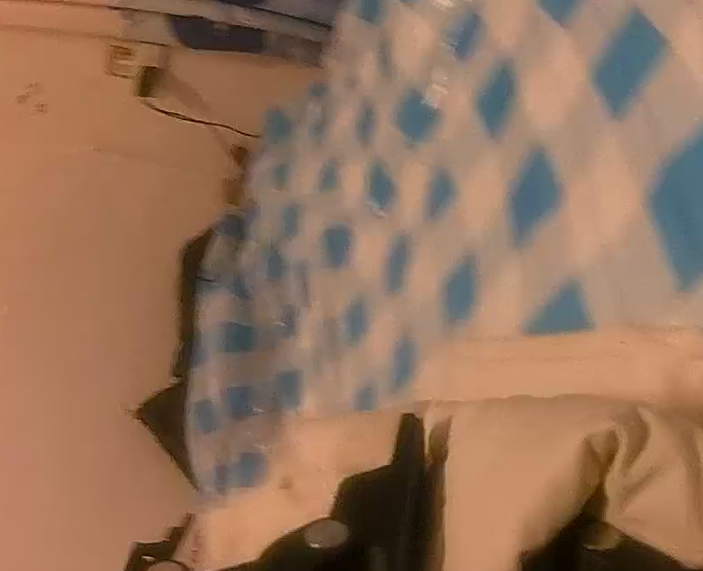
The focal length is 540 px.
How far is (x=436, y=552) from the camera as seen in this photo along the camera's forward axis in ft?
0.277

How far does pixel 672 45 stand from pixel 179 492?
105.7cm

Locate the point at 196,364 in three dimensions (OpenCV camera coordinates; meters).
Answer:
(-0.266, 0.130, 0.880)

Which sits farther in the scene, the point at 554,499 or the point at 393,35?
the point at 393,35

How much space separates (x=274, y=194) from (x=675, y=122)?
2.430 ft

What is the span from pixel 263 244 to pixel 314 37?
0.371 metres

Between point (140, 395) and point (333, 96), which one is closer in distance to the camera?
point (333, 96)

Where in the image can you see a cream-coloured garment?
(548, 461)

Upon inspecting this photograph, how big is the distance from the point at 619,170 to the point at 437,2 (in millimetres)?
353

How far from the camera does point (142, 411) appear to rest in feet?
3.168

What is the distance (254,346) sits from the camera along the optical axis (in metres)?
0.857

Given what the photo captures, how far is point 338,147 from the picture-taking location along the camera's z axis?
0.722 m

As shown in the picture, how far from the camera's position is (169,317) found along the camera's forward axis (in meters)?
1.162

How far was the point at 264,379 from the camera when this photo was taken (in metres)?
0.816

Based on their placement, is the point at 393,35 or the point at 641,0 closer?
the point at 641,0

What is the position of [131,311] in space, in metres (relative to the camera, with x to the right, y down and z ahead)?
(-0.500, 0.054, 1.138)

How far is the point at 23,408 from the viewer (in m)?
0.945

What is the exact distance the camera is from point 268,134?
2.945 ft
